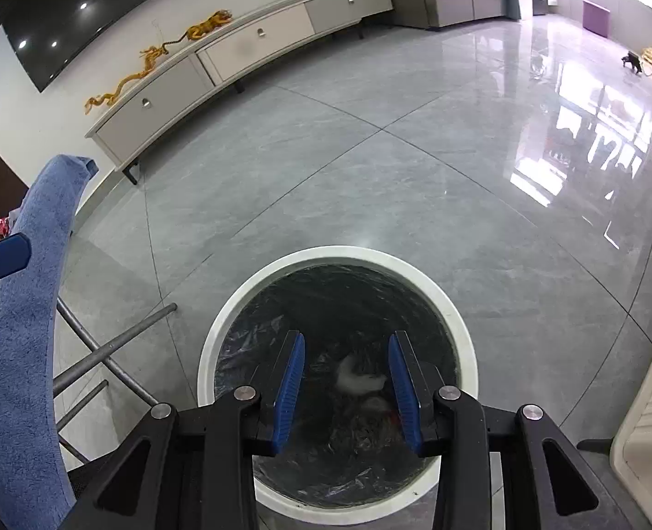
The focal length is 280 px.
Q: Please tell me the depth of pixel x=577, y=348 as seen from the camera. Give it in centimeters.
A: Around 33.1cm.
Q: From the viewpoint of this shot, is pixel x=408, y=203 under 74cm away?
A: Yes.
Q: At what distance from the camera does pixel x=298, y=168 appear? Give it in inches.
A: Around 30.0in.
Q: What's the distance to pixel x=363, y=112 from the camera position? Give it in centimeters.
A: Around 82.4cm.
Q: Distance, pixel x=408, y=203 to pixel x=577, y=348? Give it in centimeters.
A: Around 46.0cm.
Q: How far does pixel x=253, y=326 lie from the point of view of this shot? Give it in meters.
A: Around 0.288m.
